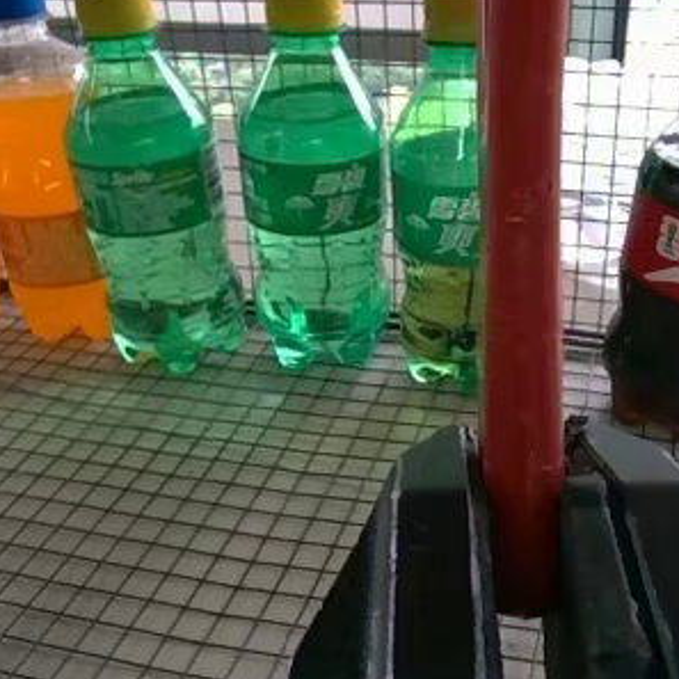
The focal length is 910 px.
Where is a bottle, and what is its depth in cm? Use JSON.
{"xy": [312, 124], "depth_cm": 35.0}
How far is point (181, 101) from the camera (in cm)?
36.2
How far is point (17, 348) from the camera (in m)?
0.43
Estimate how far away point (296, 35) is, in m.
0.34
